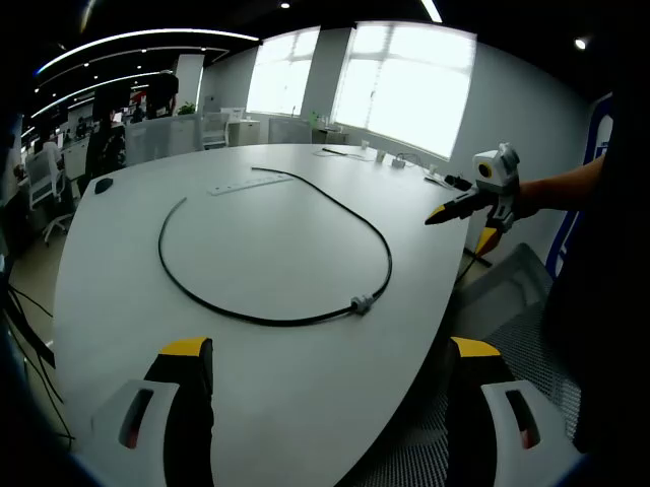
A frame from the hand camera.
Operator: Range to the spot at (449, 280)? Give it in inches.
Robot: Estimated at 15.6 inches.
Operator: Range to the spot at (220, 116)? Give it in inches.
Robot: Estimated at 103.9 inches.
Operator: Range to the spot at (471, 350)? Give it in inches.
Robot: Estimated at 3.0 inches.
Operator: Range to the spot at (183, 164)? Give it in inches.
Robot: Estimated at 26.8 inches.
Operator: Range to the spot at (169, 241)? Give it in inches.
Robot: Estimated at 12.4 inches.
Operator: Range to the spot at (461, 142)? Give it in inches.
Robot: Estimated at 73.4 inches.
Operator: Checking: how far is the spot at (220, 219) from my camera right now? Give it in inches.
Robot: Approximately 16.1 inches.
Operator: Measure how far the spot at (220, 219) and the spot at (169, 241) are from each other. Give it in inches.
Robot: Best guess: 4.9 inches.
